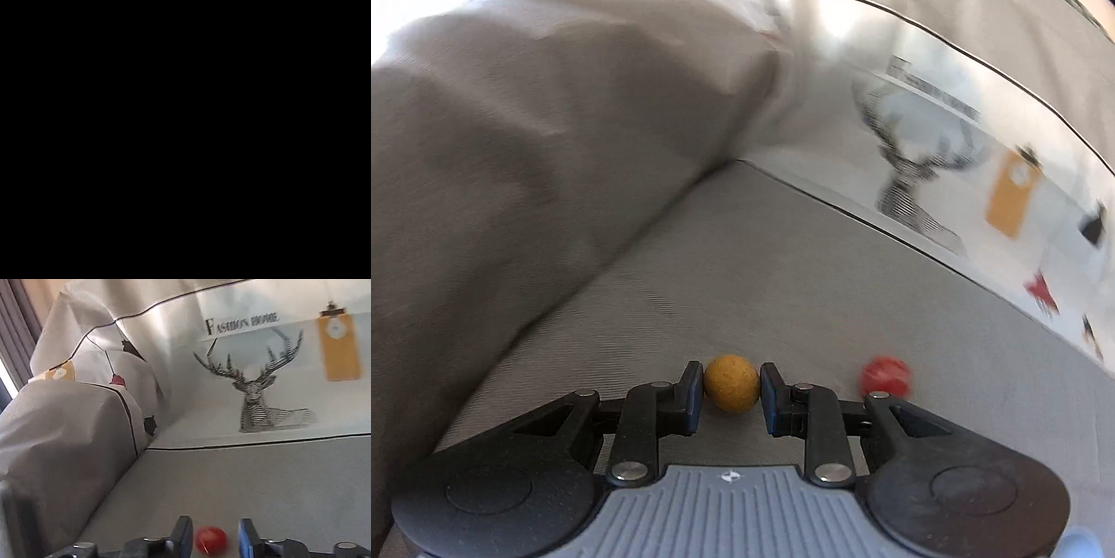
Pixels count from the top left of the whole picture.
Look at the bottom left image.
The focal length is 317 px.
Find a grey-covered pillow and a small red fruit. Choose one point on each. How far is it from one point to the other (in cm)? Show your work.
Grey-covered pillow: pixel (50, 442), depth: about 35.9 cm
Small red fruit: pixel (211, 541), depth: about 32.0 cm
Offset across the image: about 22.8 cm
Depth offset = 35.9 - 32.0 = 3.9 cm
Distance = sqrt(offset across the image^2 + depth offset^2) = sqrt(22.8^2 + 3.9^2) = 23.1 cm
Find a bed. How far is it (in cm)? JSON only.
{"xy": [367, 489], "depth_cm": 33.6}
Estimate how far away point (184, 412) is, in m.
0.596
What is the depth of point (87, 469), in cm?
39.8
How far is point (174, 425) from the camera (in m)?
0.584
